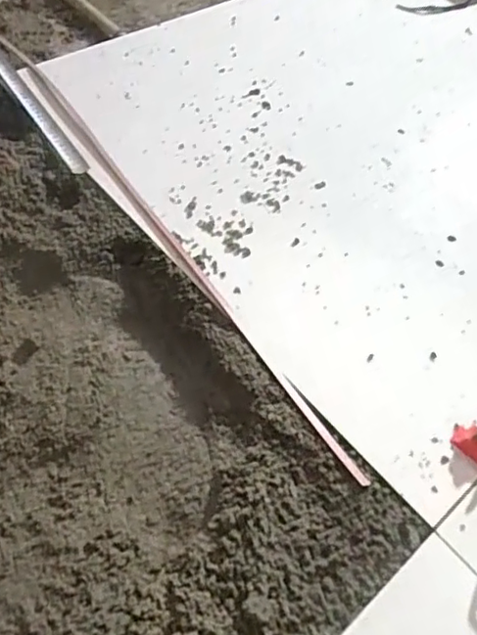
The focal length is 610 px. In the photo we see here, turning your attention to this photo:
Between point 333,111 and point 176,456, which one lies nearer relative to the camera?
point 176,456

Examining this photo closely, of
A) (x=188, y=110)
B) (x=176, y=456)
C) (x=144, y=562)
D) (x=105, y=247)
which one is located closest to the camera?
(x=144, y=562)

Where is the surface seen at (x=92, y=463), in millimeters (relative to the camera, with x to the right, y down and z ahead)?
(-128, 125, 551)

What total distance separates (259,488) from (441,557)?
0.149 metres

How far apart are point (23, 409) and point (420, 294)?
1.390ft

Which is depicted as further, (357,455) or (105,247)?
(105,247)

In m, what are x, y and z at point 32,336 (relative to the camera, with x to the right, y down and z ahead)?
(-0.200, 0.017, 0.591)

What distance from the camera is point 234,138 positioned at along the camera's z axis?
0.795m

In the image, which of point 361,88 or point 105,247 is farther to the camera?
point 361,88

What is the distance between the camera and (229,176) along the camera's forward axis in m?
0.748

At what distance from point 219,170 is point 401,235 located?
0.760 ft

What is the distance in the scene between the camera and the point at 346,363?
61.0cm

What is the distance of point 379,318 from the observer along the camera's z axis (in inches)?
25.73

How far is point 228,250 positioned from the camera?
67.6 centimetres

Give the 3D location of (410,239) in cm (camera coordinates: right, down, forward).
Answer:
(20.0, -9.3, 72.3)

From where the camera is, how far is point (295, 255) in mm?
684

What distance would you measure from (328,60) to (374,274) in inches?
17.68

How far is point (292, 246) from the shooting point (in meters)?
0.694

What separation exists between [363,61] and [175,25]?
1.022 feet

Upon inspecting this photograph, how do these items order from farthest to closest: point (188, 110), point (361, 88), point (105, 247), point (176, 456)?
point (361, 88) > point (188, 110) > point (105, 247) > point (176, 456)

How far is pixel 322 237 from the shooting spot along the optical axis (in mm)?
710

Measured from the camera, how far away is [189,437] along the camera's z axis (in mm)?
571

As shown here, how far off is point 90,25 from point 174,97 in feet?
0.996
